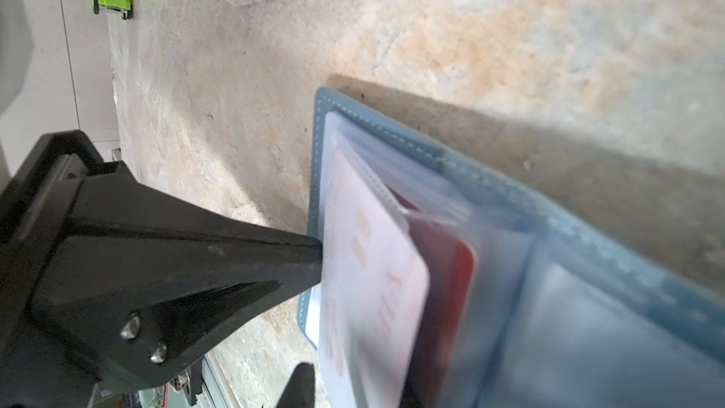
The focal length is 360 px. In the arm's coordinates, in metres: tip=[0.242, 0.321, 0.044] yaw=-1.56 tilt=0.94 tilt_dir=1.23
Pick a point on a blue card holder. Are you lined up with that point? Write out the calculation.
Blue card holder: at (639, 375)
Where the gripper would land if lowered vertically: (346, 378)
Gap right in the picture ≈ 0.056 m
Gap up in the picture ≈ 0.027 m
Picture right, in the arm's axes = (cos(yaw), sin(yaw)) = (cos(-1.56), sin(-1.56)) = (0.011, -1.000)
Picture up, in the arm's axes = (-sin(yaw), cos(yaw)) = (1.000, 0.011)
Move = gap right × picture right + gap up × picture up = 0.056 × (0.011, -1.000) + 0.027 × (1.000, 0.011) = (0.028, -0.056) m
Goal = tip + move = (0.242, 0.321) + (0.028, -0.056) = (0.270, 0.265) m
Distance to move = √(0.028² + (-0.056)²) = 0.063 m
Lined up (within 0.02 m)? 0.063 ≥ 0.02, so no
